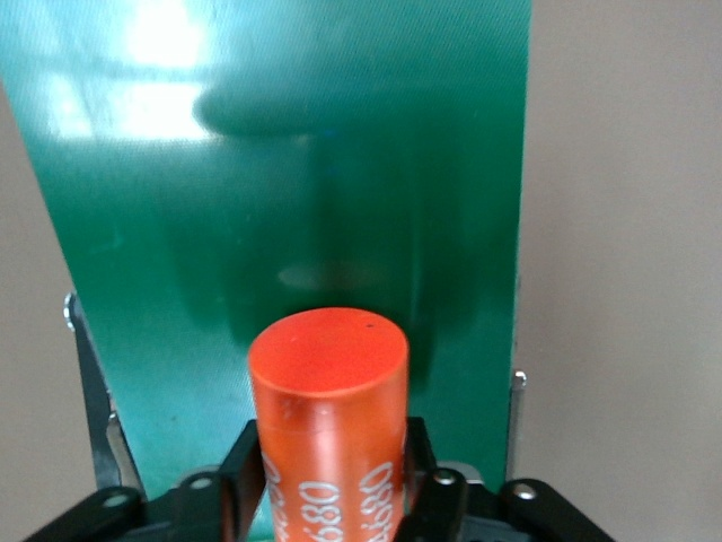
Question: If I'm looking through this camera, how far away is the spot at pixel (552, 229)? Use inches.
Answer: Roughly 8.7 in from the viewpoint.

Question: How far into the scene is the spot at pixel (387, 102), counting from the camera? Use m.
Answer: The camera is 0.128 m from the spot at pixel (387, 102).

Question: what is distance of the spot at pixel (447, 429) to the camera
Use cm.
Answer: Approximately 17.5 cm.

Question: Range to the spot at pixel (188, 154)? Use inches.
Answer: Approximately 5.2 in.

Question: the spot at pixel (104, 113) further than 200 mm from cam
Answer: no

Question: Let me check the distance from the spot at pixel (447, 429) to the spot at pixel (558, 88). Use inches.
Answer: 6.3 in

